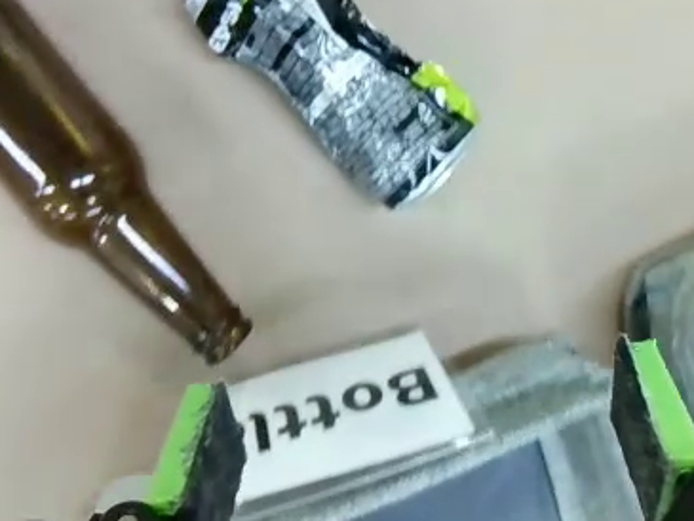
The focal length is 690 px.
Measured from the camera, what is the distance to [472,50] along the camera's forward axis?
0.32 m

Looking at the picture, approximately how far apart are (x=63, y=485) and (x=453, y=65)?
28.0cm

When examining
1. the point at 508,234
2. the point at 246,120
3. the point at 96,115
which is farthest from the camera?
the point at 508,234

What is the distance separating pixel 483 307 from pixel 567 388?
2.75 inches

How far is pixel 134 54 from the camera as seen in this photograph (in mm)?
293

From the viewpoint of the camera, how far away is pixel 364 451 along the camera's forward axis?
0.854 feet

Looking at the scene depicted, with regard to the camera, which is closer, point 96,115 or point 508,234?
point 96,115

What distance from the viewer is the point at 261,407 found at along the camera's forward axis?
0.29 meters

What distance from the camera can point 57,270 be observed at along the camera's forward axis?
0.30m

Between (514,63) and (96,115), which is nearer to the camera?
(96,115)

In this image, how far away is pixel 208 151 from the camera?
0.30 m

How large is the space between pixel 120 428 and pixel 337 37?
203 mm

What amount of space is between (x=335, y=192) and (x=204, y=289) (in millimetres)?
79

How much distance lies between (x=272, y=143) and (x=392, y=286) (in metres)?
0.09

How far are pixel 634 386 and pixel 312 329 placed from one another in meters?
0.21

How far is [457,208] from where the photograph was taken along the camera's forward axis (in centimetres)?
32.8

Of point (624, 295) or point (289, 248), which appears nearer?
point (289, 248)

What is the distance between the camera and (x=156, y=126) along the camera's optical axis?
0.30 m

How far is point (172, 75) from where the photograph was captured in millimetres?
298

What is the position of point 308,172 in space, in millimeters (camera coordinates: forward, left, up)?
(313, 18, 40)

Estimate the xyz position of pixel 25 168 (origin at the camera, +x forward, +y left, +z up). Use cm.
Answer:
(25.0, 12.7, 3.4)

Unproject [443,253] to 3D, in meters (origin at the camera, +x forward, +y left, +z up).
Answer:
(0.329, -0.046, 0.003)

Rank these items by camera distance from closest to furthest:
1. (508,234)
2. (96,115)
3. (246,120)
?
(96,115) < (246,120) < (508,234)
